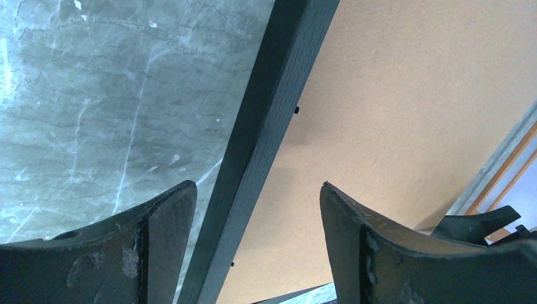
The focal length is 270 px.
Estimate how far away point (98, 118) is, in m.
0.126
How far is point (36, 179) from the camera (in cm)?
12.6
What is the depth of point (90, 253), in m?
0.061
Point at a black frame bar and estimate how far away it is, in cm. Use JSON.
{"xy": [301, 17], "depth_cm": 13.2}
